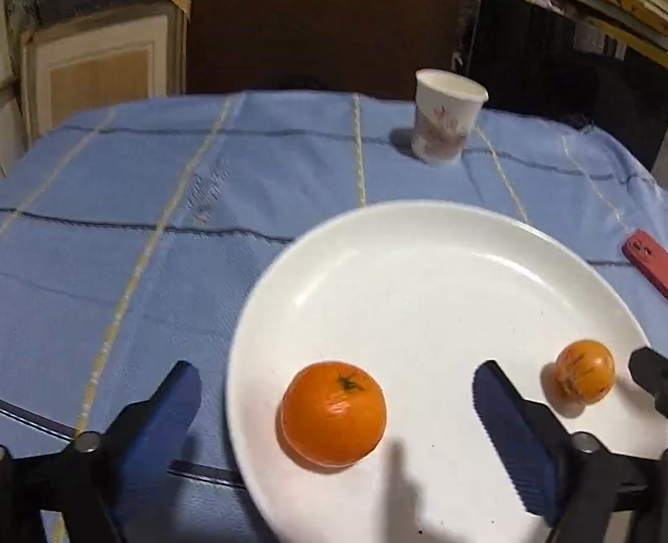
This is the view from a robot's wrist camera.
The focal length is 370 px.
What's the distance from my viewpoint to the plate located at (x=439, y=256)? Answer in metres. I'd say 0.242 m.
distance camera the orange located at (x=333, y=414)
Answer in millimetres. About 135 mm from the camera.
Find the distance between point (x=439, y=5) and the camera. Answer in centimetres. That's 88.3 cm.
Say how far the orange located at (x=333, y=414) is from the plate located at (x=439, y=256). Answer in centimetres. Around 14.4 cm, point to point.
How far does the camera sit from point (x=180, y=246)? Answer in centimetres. Around 24.7 cm.
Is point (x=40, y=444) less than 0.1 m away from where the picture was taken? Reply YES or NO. NO.
